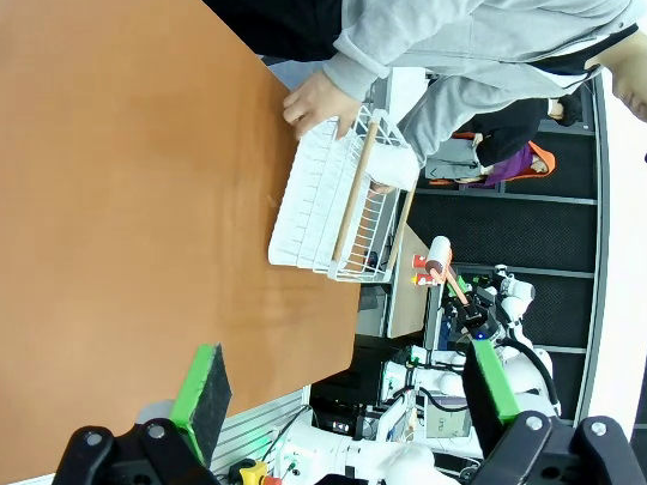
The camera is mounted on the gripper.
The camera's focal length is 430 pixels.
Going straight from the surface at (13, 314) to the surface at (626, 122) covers sixteen feet.
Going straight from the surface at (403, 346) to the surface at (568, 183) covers ten feet.
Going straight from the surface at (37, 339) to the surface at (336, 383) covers six feet.
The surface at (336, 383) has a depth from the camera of seven feet.
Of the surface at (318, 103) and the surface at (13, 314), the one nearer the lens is the surface at (13, 314).
